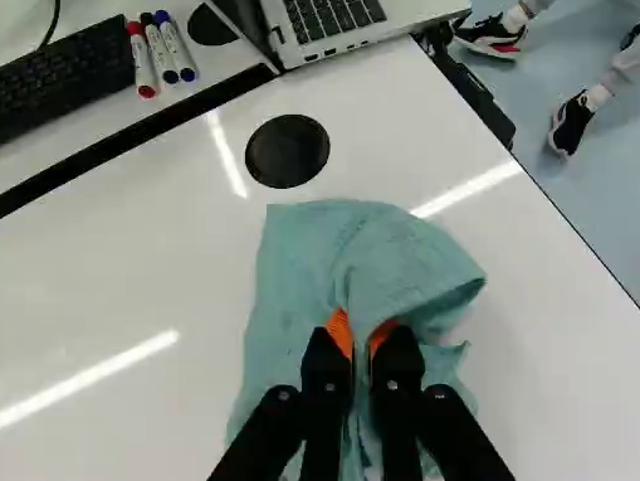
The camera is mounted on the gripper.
the spot at column 193, row 265 further from lens than the spot at column 496, row 457
Yes.
Give the depth of the black keyboard at column 47, row 93 relative to the camera. Give it in mm.
385
Of the spot at column 546, row 88 and the spot at column 219, row 283, which is a longer way from the camera?
spot at column 546, row 88
190 millimetres — is the spot at column 184, row 120 closer than that to the camera?
No.
Work out how far the spot at column 592, row 87 is from the camera's viewpoint. Give it in mm.
1005
What's the range from the camera to the spot at column 331, row 83 (mm)?
354
